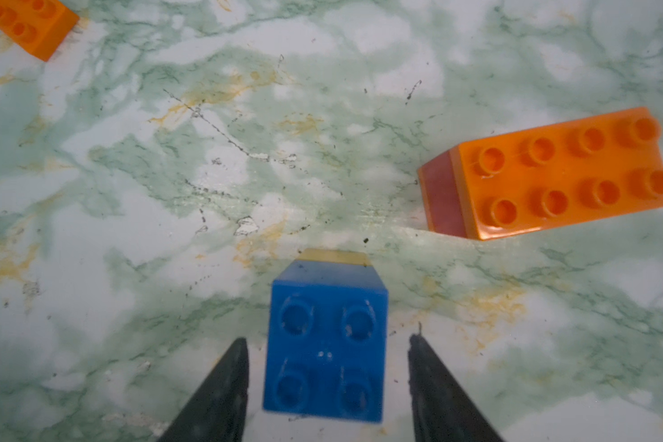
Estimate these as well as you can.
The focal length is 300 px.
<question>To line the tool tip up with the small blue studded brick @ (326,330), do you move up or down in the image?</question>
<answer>up</answer>
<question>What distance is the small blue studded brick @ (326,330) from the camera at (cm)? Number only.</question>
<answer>8.0</answer>
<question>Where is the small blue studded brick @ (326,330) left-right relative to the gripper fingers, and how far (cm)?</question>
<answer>left by 0.3</answer>
